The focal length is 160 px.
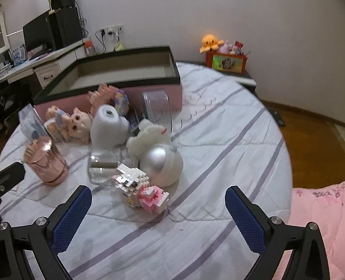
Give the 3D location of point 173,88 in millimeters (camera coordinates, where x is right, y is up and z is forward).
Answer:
(2, 78, 232)

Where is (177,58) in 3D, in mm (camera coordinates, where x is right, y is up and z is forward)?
(61, 738, 1325)

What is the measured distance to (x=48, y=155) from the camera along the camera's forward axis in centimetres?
13.8

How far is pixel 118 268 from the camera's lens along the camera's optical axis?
101mm

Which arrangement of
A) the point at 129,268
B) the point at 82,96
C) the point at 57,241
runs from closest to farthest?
the point at 57,241 < the point at 129,268 < the point at 82,96

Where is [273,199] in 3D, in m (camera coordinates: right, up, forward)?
(0.118, -0.067, 0.147)

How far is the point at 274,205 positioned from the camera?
141 mm

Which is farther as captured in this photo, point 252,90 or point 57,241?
point 252,90

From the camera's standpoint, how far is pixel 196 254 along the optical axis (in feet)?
0.37

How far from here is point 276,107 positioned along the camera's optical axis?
60.28 inches

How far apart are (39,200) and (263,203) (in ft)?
0.87

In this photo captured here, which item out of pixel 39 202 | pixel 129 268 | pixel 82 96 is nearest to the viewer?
pixel 129 268

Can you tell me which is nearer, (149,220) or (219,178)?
(149,220)

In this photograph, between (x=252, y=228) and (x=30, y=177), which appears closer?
(x=252, y=228)

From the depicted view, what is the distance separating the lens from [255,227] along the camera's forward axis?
6.7cm

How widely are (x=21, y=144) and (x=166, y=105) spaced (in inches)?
11.11

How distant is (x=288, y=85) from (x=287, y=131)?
0.53 meters

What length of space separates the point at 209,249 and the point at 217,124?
0.565 feet

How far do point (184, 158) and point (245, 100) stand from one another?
19.2 cm

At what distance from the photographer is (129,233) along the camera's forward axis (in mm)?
127

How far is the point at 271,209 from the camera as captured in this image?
0.454 ft

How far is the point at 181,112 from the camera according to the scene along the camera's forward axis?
10.07 inches

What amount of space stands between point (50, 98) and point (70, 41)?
1260 millimetres
